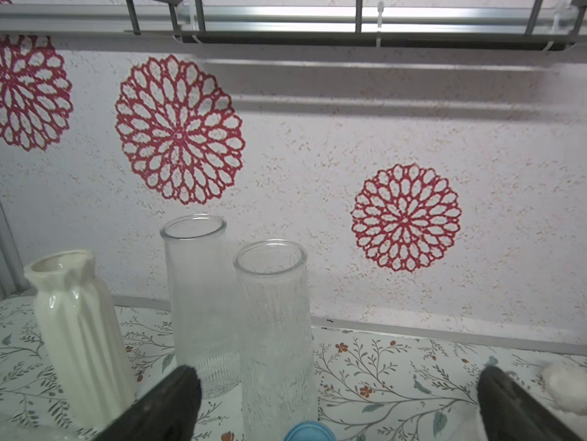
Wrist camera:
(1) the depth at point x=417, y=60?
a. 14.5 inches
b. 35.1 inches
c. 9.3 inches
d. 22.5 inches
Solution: a.
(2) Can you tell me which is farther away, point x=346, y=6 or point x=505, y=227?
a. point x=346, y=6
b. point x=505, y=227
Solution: b.
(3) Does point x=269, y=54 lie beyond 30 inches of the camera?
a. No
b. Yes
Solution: a.
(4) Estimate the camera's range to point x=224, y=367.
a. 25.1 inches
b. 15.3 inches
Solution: b.
